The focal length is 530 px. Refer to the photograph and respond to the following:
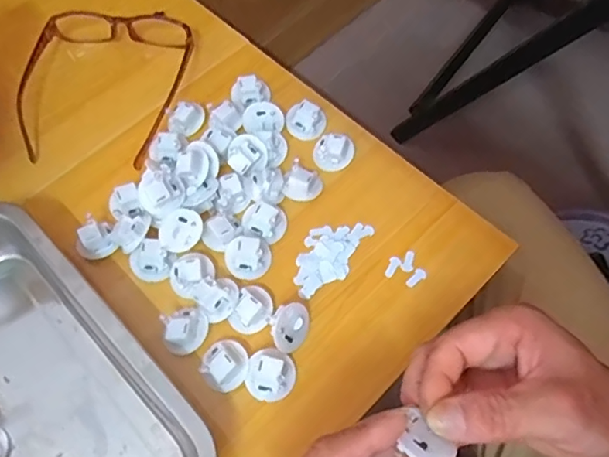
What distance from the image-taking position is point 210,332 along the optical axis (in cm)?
36.5

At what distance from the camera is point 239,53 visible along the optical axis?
0.477 metres

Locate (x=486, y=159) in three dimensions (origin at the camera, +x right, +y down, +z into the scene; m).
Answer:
(0.351, -0.133, 1.025)

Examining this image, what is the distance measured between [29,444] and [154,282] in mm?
127

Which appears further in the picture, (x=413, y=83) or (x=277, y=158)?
(x=413, y=83)

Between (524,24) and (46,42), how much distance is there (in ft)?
3.573

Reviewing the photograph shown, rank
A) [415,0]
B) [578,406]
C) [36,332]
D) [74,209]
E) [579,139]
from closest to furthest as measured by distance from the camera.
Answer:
[578,406] → [36,332] → [74,209] → [579,139] → [415,0]

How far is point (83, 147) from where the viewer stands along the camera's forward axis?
448mm

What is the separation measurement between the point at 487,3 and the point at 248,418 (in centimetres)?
119.8

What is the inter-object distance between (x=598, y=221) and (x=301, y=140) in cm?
65.4

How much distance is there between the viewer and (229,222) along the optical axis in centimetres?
38.3

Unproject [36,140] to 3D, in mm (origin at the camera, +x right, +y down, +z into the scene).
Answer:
(-225, -74, 445)

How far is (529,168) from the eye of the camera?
103.1 cm

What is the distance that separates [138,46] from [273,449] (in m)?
0.369

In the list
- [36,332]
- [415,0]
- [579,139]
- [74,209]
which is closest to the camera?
[36,332]

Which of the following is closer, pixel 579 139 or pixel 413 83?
pixel 579 139

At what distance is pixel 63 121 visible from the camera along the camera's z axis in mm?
458

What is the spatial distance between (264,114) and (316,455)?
0.269 metres

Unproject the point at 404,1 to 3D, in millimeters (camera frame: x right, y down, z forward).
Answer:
(228, -521, 1214)

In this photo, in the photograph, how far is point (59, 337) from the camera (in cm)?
36.5

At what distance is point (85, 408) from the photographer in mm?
344

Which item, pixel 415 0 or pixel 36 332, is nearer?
pixel 36 332

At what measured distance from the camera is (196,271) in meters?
0.367
